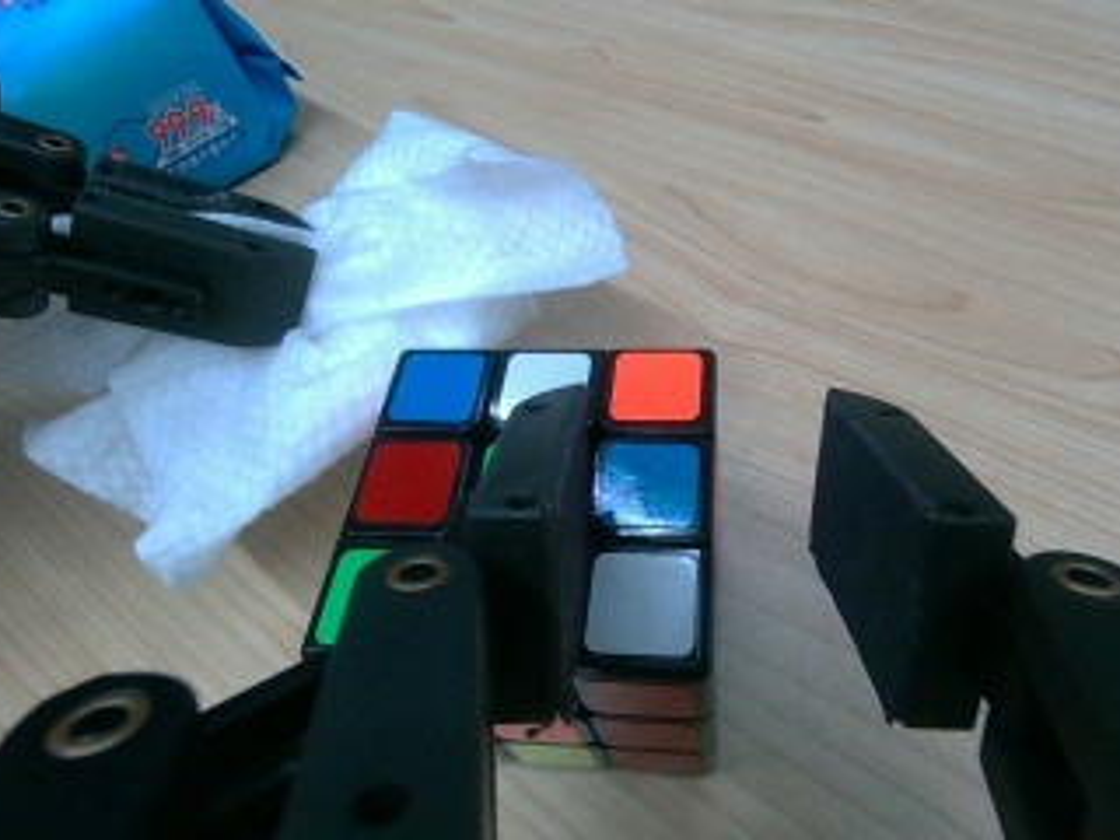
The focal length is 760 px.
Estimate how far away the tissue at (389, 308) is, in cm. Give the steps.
Actual span: about 12.5 cm
Endpoints: (32, 453), (610, 219)
Span in pixels = sqrt((610 - 32)^2 + (453 - 219)^2) = 624 px
Depth = focal length * actual span / span in pixels = 760 * 12.5 / 624 = 15.2 cm
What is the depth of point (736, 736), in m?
0.143
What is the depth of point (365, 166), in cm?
17.1
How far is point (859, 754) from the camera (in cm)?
13.9
